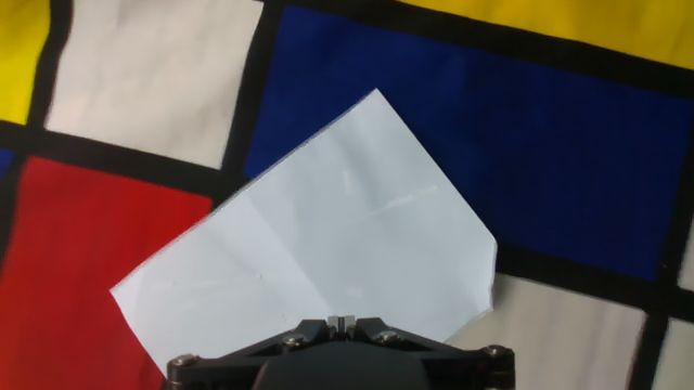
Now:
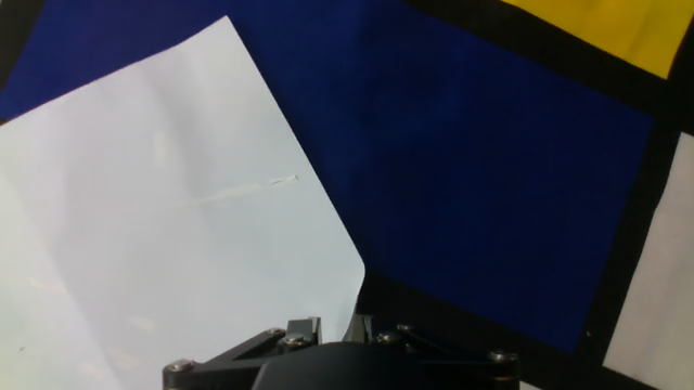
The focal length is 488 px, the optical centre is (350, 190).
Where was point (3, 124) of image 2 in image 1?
[250, 181]
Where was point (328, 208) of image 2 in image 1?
[463, 204]
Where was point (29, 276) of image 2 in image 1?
[284, 273]
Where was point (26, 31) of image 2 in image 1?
[254, 121]
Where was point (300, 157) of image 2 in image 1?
[439, 173]
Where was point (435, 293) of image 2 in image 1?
[547, 252]
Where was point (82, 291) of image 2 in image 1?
[317, 278]
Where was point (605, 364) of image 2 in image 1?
[679, 285]
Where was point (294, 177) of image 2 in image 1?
[436, 187]
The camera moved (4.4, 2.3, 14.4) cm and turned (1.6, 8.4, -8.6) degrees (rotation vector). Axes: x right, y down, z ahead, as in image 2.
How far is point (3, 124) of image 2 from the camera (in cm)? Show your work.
Same point in image 1: (250, 181)
Lens distortion: small
Without the rotation = (250, 181) rotated by (-1.6, -8.4, 8.6) degrees = (175, 174)
Parallax in x = 175 - 3 = 172 px
Pixels from centre = 175 - 350 = -175 px
Depth = (focal length × move right - pixels from centre × move ahead) / parallax = (488 × 4.4 - (-175) × 14.4) / 172 = (2147.2 - (-2520)) / 172 = 4667.2 / 172 = 27.1 cm
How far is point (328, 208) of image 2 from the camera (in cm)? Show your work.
Same point in image 1: (463, 204)
Lens distortion: small
Without the rotation = (463, 204) rotated by (-1.6, -8.4, 8.6) degrees = (386, 228)
Parallax in x = 386 - 328 = 58 px
Pixels from centre = 386 - 350 = 36 px
Depth = (focal length × move right - pixels from centre × move ahead) / parallax = (488 × 4.4 - 36 × 14.4) / 58 = (2147.2 - 518.4) / 58 = 1628.8 / 58 = 28.1 cm
